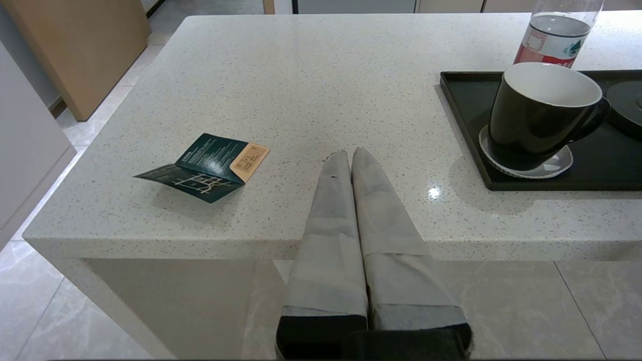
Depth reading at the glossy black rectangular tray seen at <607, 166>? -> 0.413 m or so.
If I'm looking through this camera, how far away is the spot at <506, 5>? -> Around 1.893 m.
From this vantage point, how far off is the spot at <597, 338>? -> Approximately 1.074 m.
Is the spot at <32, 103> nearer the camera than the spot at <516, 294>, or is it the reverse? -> The spot at <516, 294> is in front.
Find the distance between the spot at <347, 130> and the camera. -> Somewhere near 0.476 m.
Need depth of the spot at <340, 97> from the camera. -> Approximately 0.536 m.
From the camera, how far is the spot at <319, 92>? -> 0.547 m, roughly.
